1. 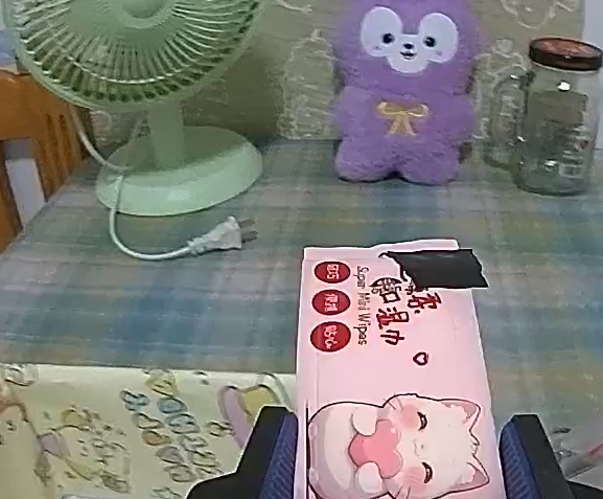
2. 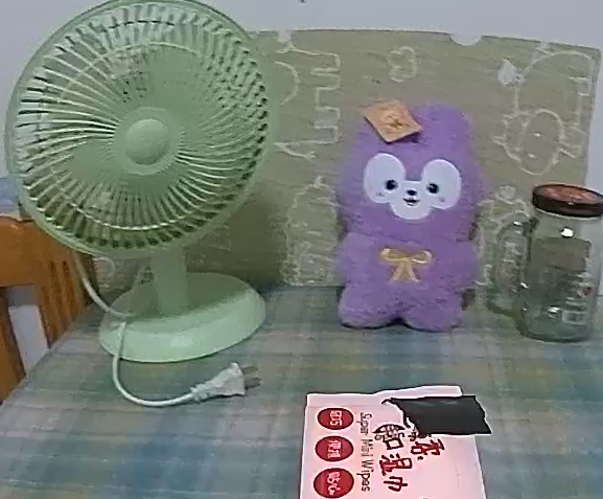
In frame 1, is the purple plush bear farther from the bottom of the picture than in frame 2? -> yes
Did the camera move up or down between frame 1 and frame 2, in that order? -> up
